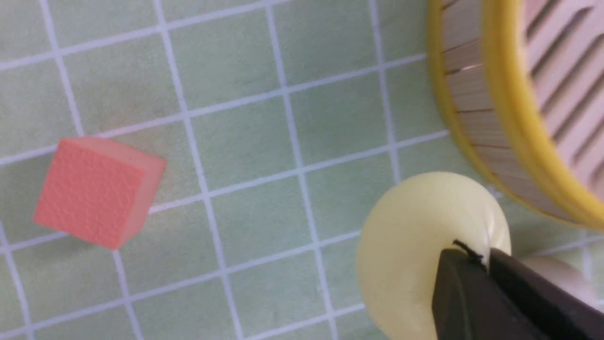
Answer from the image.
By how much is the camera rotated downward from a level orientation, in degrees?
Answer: 81 degrees.
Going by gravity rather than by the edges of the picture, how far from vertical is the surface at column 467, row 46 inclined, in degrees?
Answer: 0 degrees.
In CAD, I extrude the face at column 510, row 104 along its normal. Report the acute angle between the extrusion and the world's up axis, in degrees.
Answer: 77 degrees.
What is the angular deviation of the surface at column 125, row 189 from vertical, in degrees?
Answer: 89 degrees.
